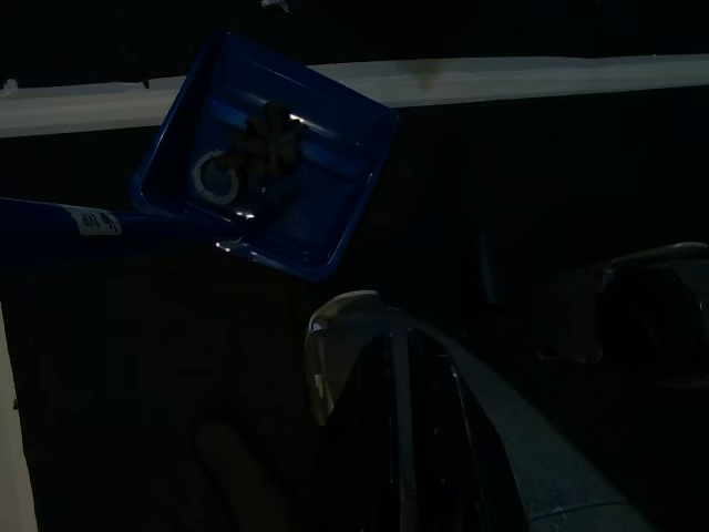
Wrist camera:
Depth comparison between point [491, 425] and point [79, 440]: which is farther? -> point [79, 440]
Give the 3D distance separating point [86, 460] and point [491, 425]. Answer in millimetres. A rough figure will do. Spell it out. -> five hundred eighty-four millimetres
Where along the depth axis is point [69, 437], counting from the camera in millimetres? A rough figure will do. Spell it out. -> five hundred twenty millimetres
Are the camera and point [86, 460] more than 200 millimetres apart? -> yes
Now determine: point [20, 459] or point [325, 331], which is farther from the camera? -> point [20, 459]
